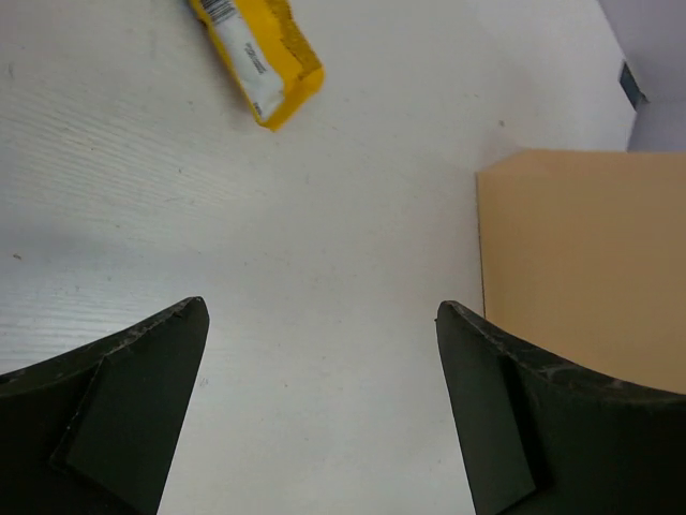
(1) Compute the lateral displacement of the yellow packet near (258, 40) from the center of the fingertips.
Solution: 3.6 cm to the left
(2) how far forward must the claw go to be level with the yellow packet near (258, 40)
Solution: 14.9 cm
